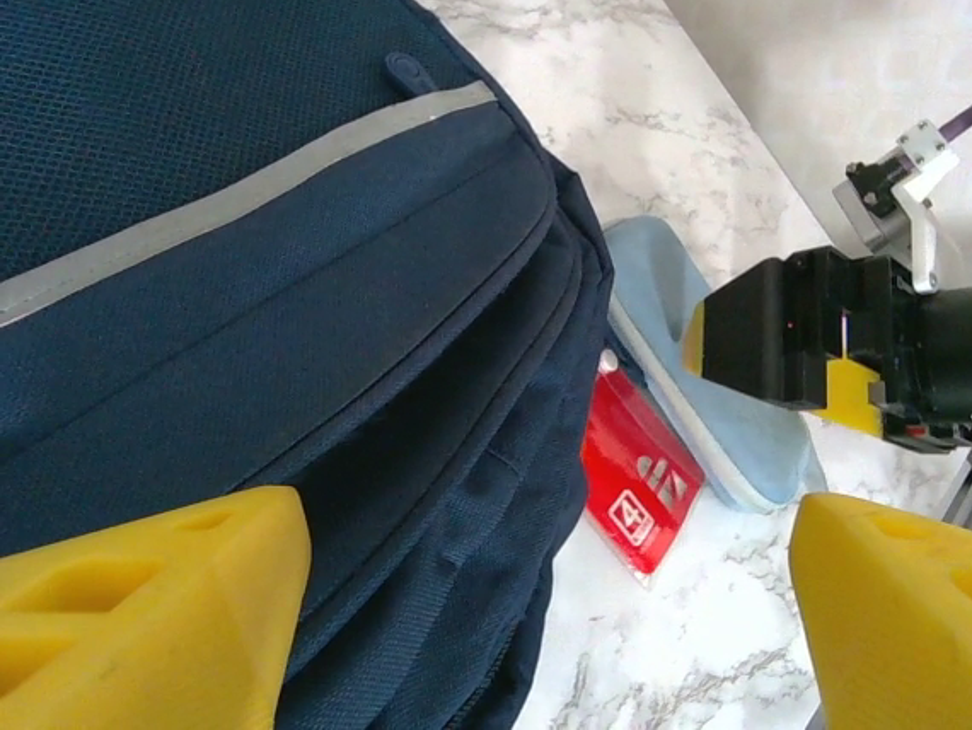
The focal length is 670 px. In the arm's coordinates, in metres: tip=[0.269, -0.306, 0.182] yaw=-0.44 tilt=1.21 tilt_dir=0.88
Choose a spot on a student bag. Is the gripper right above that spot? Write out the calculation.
Student bag: pixel (256, 253)
Spot straight below the gripper: (381, 606)
Gap right in the picture ≈ -0.046 m
Gap up in the picture ≈ 0.063 m
Picture right, in the arm's axes = (cos(yaw), sin(yaw)) = (cos(-0.44), sin(-0.44)) = (0.905, -0.426)
Picture up, in the arm's axes = (-sin(yaw), cos(yaw)) = (0.426, 0.905)
Move = gap right × picture right + gap up × picture up = -0.046 × (0.905, -0.426) + 0.063 × (0.426, 0.905) = (-0.015, 0.077) m
Target = tip + move = (0.269, -0.306) + (-0.015, 0.077) = (0.254, -0.229) m
Distance to move = √((-0.015)² + 0.077²) = 0.078 m
Lined up (within 0.02 m)? 0.078 ≥ 0.02, so no
